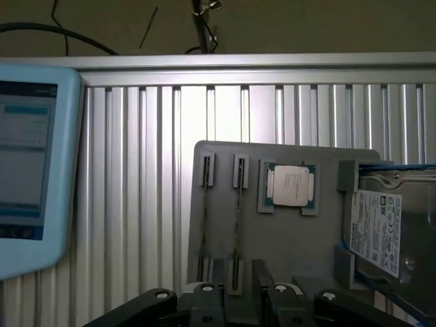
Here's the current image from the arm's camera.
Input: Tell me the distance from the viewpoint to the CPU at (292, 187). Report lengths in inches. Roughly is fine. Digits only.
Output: 11
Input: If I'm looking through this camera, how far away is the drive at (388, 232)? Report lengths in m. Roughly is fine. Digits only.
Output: 0.21
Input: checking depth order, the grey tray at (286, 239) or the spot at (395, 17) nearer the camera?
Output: grey tray at (286, 239)
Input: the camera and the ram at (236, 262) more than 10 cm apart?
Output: yes
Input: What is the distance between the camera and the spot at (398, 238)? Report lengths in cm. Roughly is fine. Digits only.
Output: 20
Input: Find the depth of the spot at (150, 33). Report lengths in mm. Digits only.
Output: 1215
